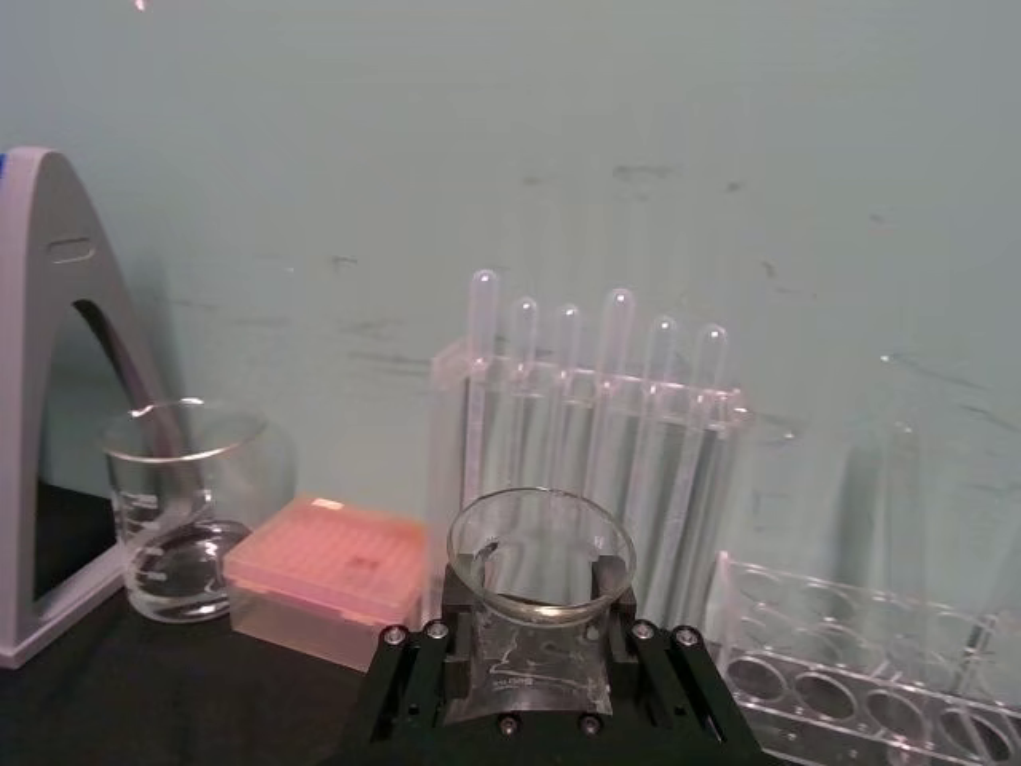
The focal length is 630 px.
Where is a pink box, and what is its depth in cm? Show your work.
Position in the image: (327, 573)
Endpoints: (227, 555), (418, 603)
Size in the image = sqrt((418 - 227)^2 + (603 - 555)^2) = 197 px
Real size: about 11.9 cm
Depth = focal length * real size / size in the image = 630 * 11.9 / 197 = 38.1 cm
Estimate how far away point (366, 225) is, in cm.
38.0
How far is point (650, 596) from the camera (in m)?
0.408
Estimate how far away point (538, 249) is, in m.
0.357
